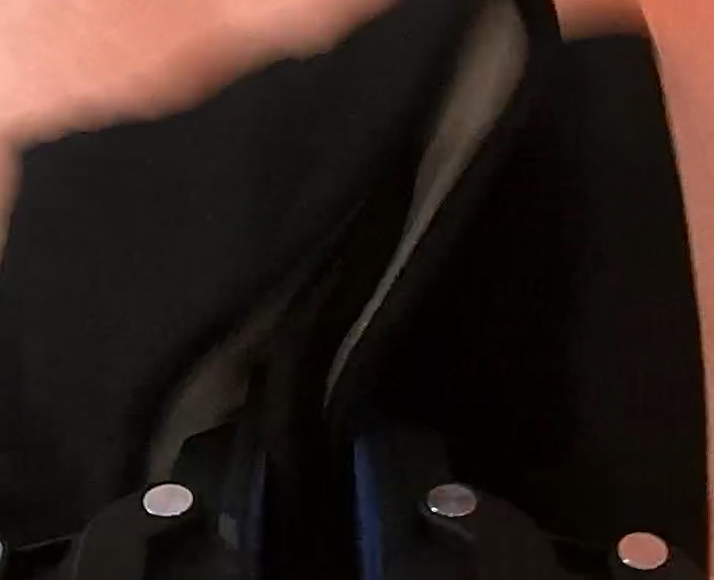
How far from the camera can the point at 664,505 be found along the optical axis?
12.8 cm

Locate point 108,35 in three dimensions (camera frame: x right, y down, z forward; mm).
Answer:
(-159, -161, 350)

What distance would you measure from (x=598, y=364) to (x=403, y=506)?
3.04 inches

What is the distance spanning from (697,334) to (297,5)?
0.210 meters

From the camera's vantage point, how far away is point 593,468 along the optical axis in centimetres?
13.5

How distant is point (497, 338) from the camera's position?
0.484ft

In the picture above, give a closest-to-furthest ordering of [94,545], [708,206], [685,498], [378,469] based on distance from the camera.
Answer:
[94,545] < [378,469] < [685,498] < [708,206]

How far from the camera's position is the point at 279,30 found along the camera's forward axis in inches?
9.99

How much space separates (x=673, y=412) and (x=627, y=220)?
0.049 m

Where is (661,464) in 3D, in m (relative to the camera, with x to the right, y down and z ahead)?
(0.072, 0.043, 0.131)

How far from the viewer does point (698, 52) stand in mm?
157

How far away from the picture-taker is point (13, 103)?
1.356 ft

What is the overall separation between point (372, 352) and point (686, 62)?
0.134 meters

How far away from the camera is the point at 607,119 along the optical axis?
152 millimetres

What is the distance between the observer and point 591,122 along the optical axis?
15.3 cm

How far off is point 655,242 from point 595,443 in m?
0.051

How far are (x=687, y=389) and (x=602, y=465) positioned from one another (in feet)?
0.089

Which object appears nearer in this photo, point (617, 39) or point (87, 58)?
point (617, 39)

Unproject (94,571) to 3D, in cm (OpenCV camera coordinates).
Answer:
(-3.1, 3.5, 6.5)

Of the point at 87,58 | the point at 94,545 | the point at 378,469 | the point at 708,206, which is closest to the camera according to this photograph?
the point at 94,545

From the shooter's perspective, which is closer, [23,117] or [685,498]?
[685,498]

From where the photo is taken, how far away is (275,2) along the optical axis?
26.1cm
